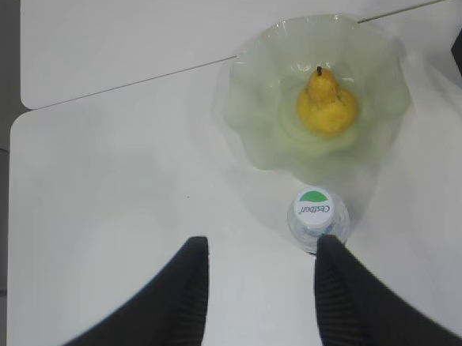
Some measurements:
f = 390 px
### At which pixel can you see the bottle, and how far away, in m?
(316, 214), 0.300 meters

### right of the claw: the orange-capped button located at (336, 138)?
not in the image

